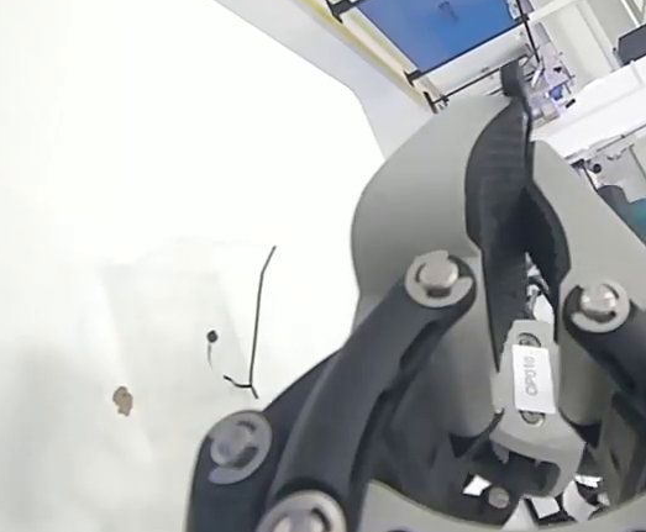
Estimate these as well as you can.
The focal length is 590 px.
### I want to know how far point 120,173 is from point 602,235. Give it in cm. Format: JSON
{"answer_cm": 34.9}

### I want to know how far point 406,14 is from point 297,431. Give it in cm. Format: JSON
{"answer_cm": 430.8}

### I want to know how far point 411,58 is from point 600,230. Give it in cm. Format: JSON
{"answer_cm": 479.2}

